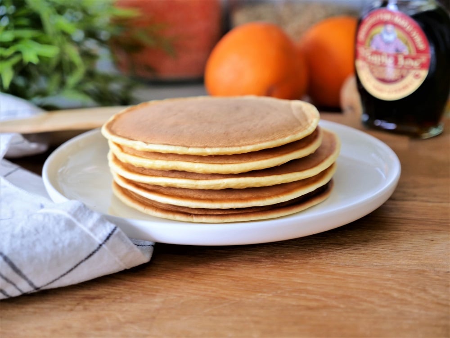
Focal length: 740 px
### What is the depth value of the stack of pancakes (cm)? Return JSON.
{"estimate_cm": 41.3}

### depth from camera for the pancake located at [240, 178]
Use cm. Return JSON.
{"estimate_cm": 40.6}

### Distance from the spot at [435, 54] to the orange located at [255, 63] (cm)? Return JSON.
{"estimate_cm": 17.5}

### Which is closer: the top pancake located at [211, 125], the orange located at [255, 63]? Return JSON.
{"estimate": "top pancake"}

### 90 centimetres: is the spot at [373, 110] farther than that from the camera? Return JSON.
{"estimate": false}

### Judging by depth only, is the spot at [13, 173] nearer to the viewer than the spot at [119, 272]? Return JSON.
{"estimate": false}

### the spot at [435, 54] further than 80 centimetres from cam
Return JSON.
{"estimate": false}

